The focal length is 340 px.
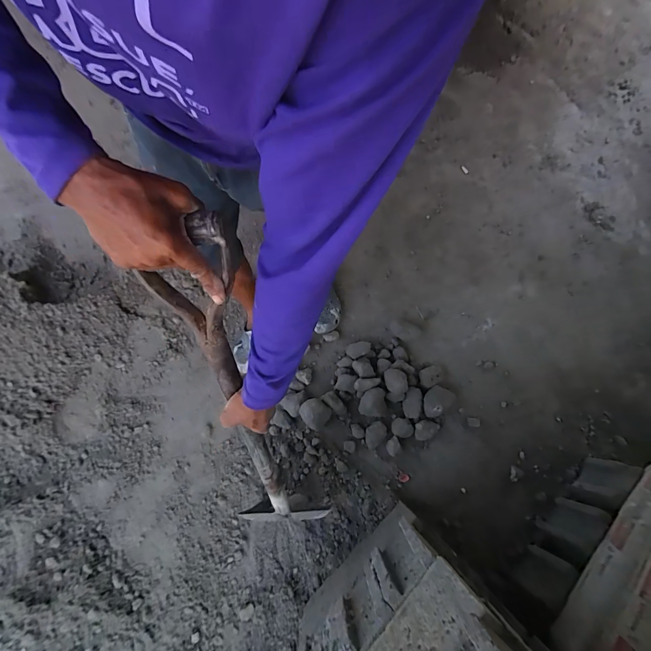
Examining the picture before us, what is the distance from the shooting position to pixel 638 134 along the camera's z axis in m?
1.51

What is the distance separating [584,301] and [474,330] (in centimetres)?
44.6

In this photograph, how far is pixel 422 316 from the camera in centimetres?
121.7

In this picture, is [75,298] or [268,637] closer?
[268,637]

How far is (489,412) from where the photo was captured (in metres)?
1.15

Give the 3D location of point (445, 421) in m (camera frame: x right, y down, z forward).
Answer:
(0.408, 0.327, 1.139)

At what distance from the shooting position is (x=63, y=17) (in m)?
0.21

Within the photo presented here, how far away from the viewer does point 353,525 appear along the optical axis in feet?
3.38

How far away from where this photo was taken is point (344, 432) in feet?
3.62

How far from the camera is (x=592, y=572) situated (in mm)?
828

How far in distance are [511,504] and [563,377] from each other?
1.576 feet

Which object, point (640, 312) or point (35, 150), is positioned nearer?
point (35, 150)

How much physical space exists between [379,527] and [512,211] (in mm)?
1304

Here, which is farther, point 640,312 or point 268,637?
point 640,312

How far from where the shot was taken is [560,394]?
3.919 ft

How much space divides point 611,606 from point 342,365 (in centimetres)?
85.2

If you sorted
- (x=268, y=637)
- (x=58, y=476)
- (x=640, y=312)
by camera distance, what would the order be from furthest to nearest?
(x=640, y=312)
(x=58, y=476)
(x=268, y=637)

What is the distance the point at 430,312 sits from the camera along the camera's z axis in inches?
48.17

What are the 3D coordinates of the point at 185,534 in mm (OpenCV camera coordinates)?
(-432, 646, 1037)

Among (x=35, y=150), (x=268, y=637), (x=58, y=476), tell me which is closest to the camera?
(x=35, y=150)

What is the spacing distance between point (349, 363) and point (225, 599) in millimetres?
800

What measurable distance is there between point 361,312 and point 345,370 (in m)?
0.23

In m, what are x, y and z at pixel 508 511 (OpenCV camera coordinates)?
(0.581, 0.593, 1.068)
